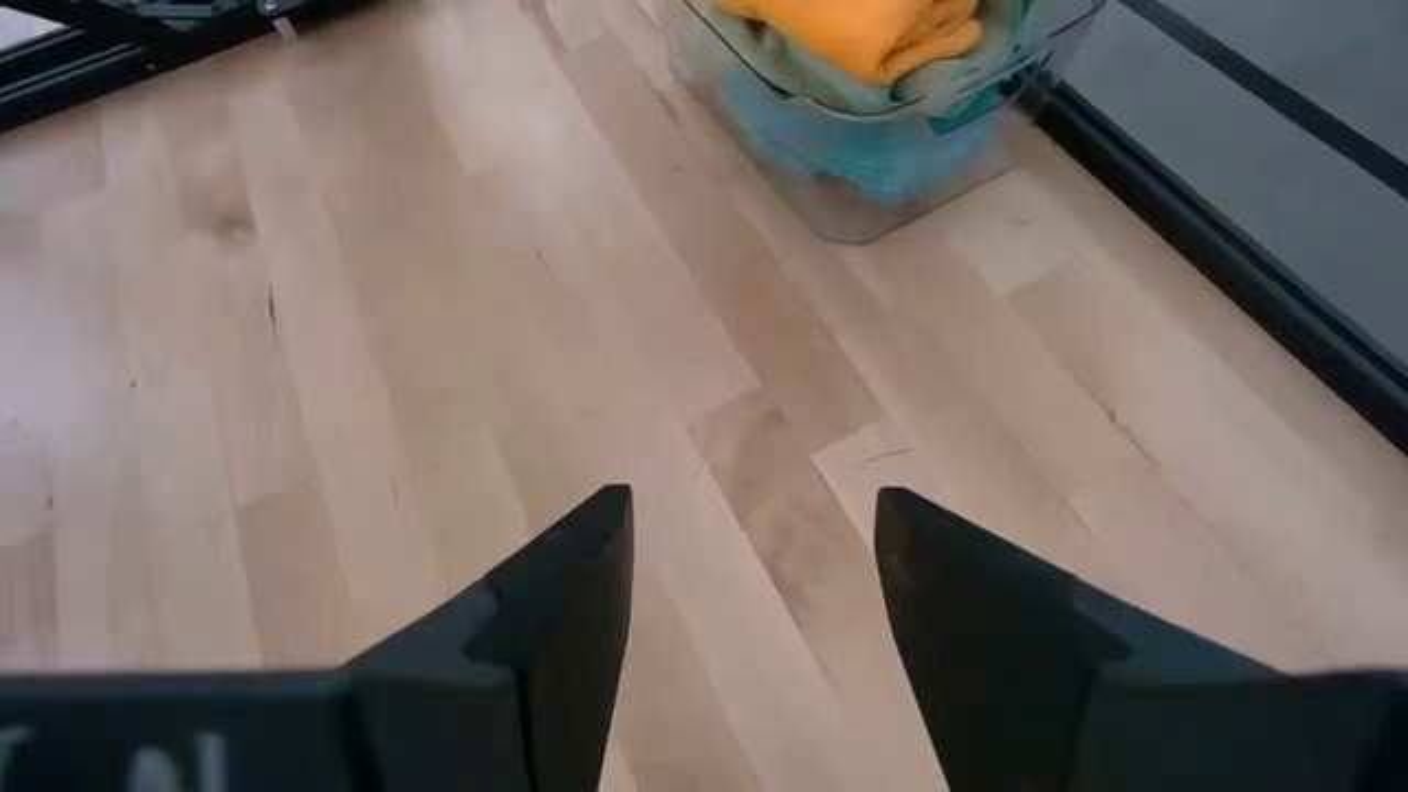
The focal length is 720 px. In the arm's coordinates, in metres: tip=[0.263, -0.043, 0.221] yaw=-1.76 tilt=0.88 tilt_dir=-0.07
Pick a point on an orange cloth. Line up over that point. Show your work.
Orange cloth: at (883, 36)
Where the gripper would land: (800, 699)
Offset right in the picture ≈ 0.061 m
Offset up in the picture ≈ 0.293 m
Picture right, in the arm's axes = (cos(yaw), sin(yaw)) = (cos(-1.76), sin(-1.76)) = (-0.188, -0.982)
Picture up, in the arm's axes = (-sin(yaw), cos(yaw)) = (0.982, -0.188)
Move = offset right × picture right + offset up × picture up = 0.061 × (-0.188, -0.982) + 0.293 × (0.982, -0.188) = (0.276, -0.115) m
Target = tip + move = (0.263, -0.043) + (0.276, -0.115) = (0.539, -0.158) m
Distance to move = √(0.276² + (-0.115)²) = 0.299 m
Lined up before the move (within 0.02 m)? 0.299 ≥ 0.02, so no
